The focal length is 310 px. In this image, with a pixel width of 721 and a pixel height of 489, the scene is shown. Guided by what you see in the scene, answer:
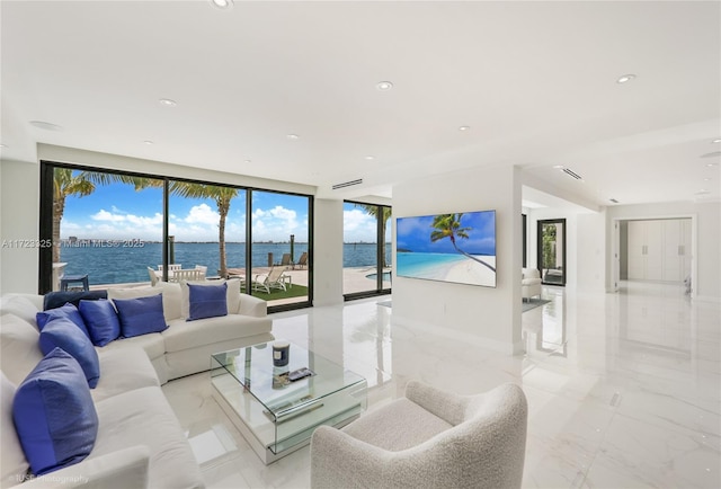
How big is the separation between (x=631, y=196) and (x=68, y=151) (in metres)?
10.7

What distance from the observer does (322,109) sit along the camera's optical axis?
2.96 metres

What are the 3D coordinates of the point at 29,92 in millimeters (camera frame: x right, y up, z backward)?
(-2757, 1264, -2621)

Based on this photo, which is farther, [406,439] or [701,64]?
[701,64]

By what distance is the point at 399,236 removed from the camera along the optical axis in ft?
17.3

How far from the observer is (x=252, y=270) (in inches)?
236

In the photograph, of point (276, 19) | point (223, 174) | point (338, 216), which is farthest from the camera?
point (338, 216)

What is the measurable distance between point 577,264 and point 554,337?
5769mm

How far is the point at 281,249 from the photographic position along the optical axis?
6605 mm

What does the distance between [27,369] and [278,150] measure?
3215 mm

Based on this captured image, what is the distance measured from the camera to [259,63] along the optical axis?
2.23 m

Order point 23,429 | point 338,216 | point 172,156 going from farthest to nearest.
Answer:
point 338,216 > point 172,156 > point 23,429

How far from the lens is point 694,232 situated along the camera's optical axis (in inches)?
303

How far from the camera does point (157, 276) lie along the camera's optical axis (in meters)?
4.83

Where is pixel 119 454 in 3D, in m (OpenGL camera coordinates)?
(-0.90, -0.79, -1.18)

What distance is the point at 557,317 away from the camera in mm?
5812

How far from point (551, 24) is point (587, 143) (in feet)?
5.97

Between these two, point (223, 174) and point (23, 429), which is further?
point (223, 174)

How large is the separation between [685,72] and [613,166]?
275 cm

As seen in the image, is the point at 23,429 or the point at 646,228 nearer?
the point at 23,429

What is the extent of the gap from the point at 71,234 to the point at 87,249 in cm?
26

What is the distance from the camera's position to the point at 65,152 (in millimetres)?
4133

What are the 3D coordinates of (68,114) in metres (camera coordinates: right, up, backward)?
(-2.85, 1.27, -3.06)
